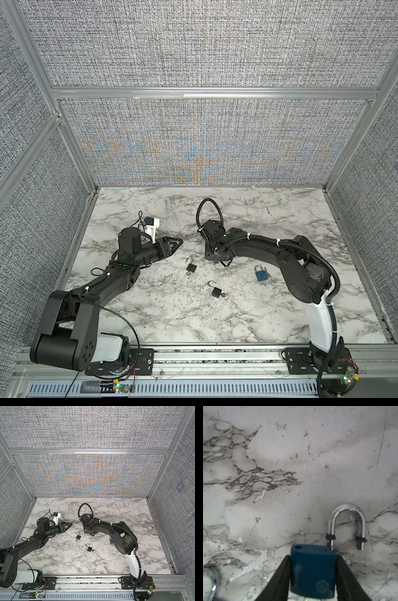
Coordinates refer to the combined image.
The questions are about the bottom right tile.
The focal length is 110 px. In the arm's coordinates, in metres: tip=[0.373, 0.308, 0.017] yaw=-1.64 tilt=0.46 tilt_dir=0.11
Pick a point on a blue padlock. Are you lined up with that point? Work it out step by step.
Blue padlock: pixel (313, 571)
Where the gripper would land: (313, 561)
Error right in the picture ≈ 0.001 m
Error up in the picture ≈ -0.002 m
Picture right, in the arm's axes = (cos(yaw), sin(yaw)) = (cos(-1.64), sin(-1.64)) = (-0.069, -0.998)
Picture up, in the arm's axes = (-sin(yaw), cos(yaw)) = (0.998, -0.069)
Move = error right · picture right + error up · picture up = 0.001 · (-0.069, -0.998) + (-0.002) · (0.998, -0.069) = (-0.002, -0.001) m
Goal = tip + move = (0.373, 0.308) + (-0.002, -0.001) = (0.371, 0.307) m
Length of the move = √((-0.002)² + (-0.001)²) = 0.002 m
Lined up (within 0.02 m)? 0.002 < 0.02, so yes
